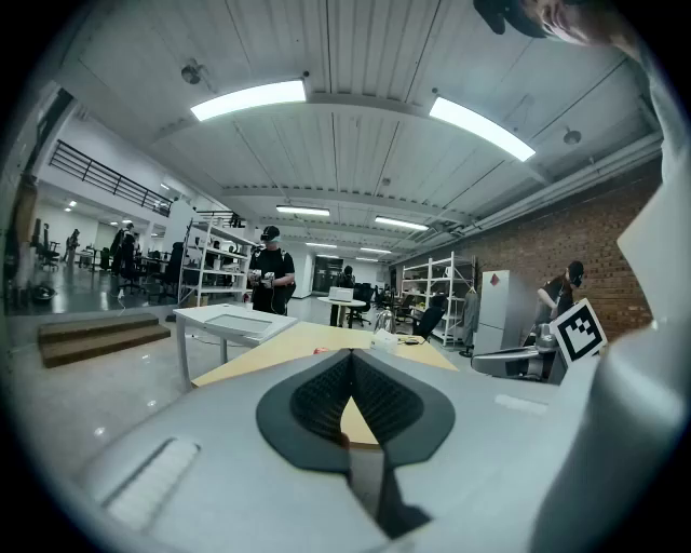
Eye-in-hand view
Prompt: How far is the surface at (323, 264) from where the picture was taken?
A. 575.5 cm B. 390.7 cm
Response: A. 575.5 cm

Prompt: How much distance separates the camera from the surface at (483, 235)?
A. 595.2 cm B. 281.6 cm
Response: B. 281.6 cm

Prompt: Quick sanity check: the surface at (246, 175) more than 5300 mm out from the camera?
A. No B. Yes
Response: A. No

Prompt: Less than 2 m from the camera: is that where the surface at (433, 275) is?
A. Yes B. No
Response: B. No

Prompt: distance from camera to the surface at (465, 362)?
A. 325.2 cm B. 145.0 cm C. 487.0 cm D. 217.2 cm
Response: D. 217.2 cm

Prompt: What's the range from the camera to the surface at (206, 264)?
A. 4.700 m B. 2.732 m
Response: B. 2.732 m

